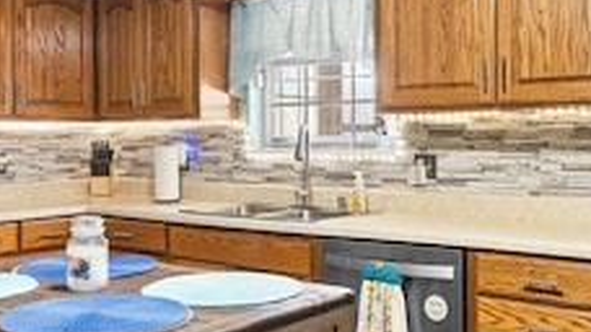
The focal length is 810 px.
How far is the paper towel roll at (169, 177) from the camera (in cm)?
452.3
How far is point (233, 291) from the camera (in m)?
1.838
